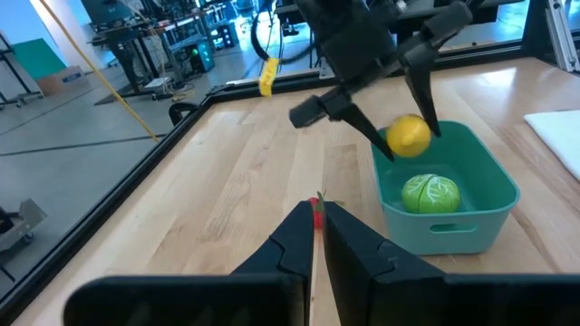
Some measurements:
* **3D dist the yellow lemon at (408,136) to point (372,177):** 105 mm
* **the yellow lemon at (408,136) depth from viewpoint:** 267 mm
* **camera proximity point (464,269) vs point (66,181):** point (464,269)
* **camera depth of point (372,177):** 363 mm
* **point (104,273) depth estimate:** 317 mm
